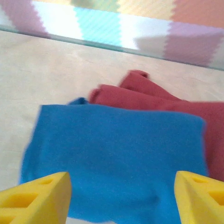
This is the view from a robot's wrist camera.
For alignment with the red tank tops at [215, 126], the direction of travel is right.
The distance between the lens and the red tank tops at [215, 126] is twenty-two centimetres.
